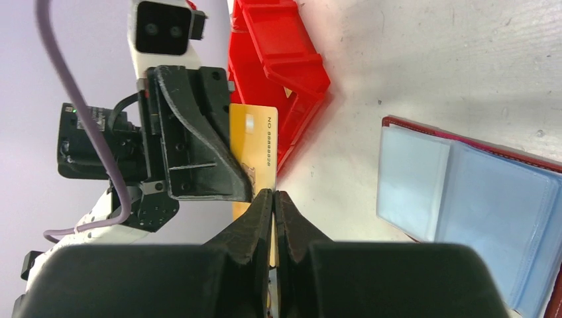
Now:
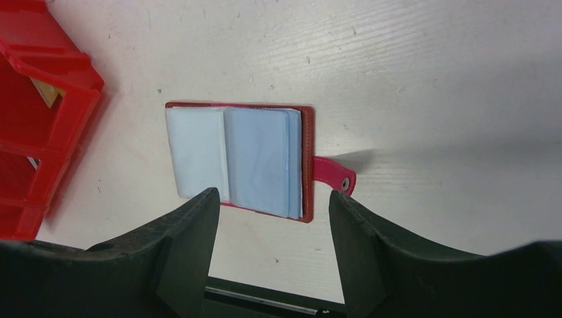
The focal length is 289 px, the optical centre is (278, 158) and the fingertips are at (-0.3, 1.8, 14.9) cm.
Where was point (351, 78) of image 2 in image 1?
out of view
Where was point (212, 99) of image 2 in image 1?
[438, 126]
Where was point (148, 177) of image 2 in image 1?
[352, 182]
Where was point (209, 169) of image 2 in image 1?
[416, 204]
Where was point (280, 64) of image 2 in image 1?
out of view
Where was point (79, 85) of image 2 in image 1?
[309, 91]
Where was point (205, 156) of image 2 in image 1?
[414, 188]
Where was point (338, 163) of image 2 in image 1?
out of view
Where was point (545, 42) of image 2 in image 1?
out of view
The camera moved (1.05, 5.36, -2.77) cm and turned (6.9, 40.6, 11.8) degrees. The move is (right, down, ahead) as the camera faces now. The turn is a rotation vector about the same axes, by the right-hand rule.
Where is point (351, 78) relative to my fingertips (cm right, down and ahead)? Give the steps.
In image 1: out of view, so can't triangulate
Depth by eye ~ 21.2 cm
Right of the camera = (x - centre x) * depth / focal length = (351 - 278) * 21.2 / 289 = 5.4 cm
Down from the camera = (y - centre y) * depth / focal length = (78 - 158) * 21.2 / 289 = -5.9 cm
Offset = (right, down, depth) - fingertips = (5.4, -5.9, 21.2) - (-0.3, 1.8, 14.9) = (5.7, -7.7, 6.3) cm
Between the fingers? no
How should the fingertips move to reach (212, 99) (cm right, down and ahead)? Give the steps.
In image 1: (438, 126)
Lens distortion: small
Corrected for the turn = (438, 126) rotated by (-6.9, -40.6, -11.8) degrees = (214, 155)
Parallax in y = 155 - 99 = 56 px
Pixels from centre = 155 - 158 = -3 px
Depth = (focal length * move down - pixels from centre * move ahead) / parallax = (289 * 5.36 - (-3) * (-2.77)) / 56 = (1549.04 - 8.31) / 56 = 1540.73 / 56 = 27.5 cm
Right of the camera = (x - centre x) * depth / focal length = (212 - 278) * 27.5 / 289 = -6.3 cm
Down from the camera = (y - centre y) * depth / focal length = (99 - 158) * 27.5 / 289 = -5.6 cm
Offset = (right, down, depth) - fingertips = (-6.3, -5.6, 27.5) - (-0.3, 1.8, 14.9) = (-6.0, -7.4, 12.6) cm
Between the fingers? no
